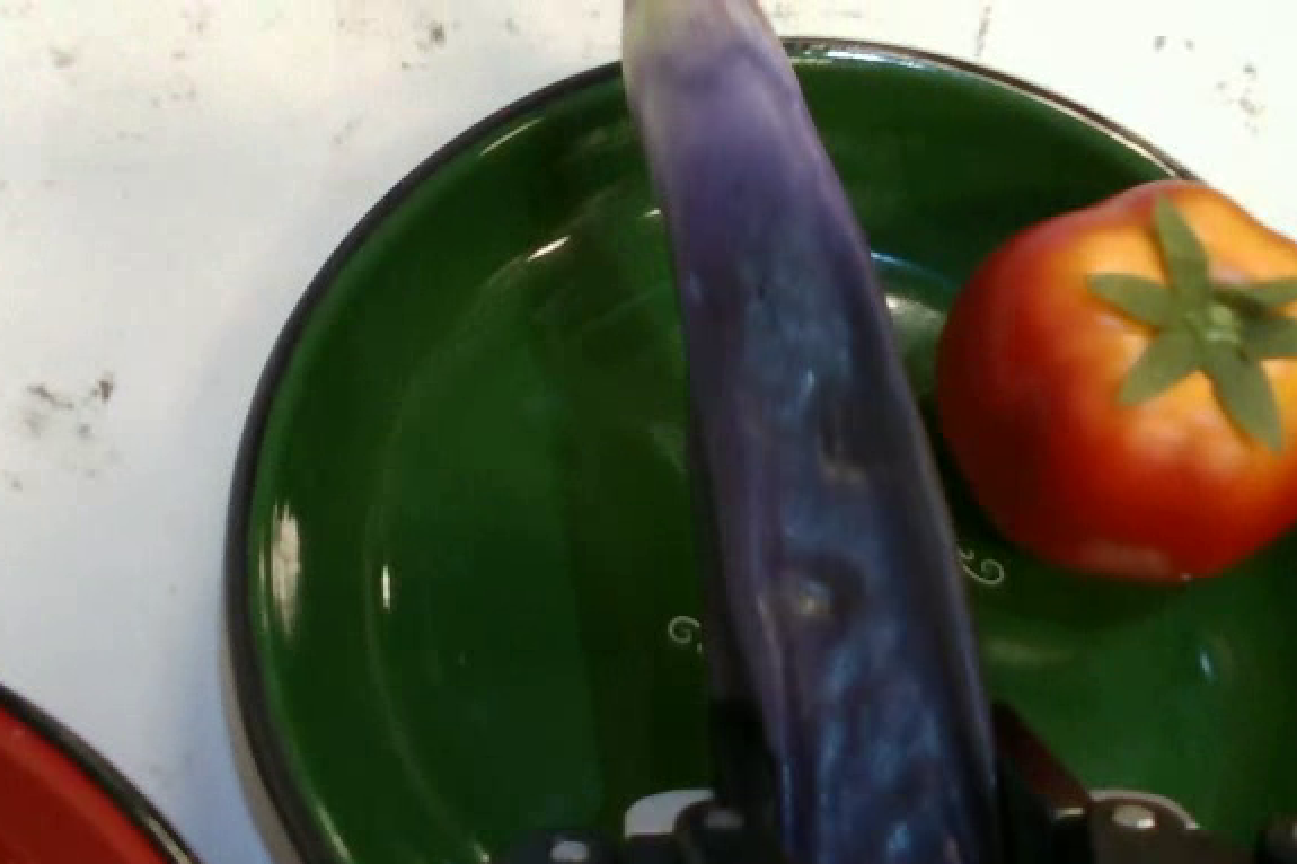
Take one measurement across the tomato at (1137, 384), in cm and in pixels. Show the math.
Physical size ~ 7.0 cm
Edge pixels: (1137, 188), (1137, 576)
Apparent size = 576 - 188 = 388 px
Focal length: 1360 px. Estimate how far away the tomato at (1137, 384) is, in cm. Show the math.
Distance from the camera = focal length * physical size / apparent size = 1360 * 7.0 / 388 = 24.5 cm
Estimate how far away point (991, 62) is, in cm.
33.4
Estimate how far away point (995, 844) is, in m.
0.160
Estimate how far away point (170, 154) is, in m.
0.308
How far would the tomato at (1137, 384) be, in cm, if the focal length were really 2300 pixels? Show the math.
Distance from the camera = focal length * physical size / apparent size = 2300 * 7.0 / 388 = 41.5 cm
